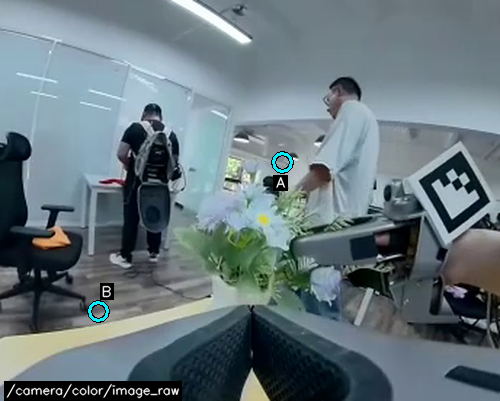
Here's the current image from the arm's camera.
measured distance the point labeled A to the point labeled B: 14.1 feet
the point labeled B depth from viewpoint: 4.4 feet
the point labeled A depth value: 15.8 feet
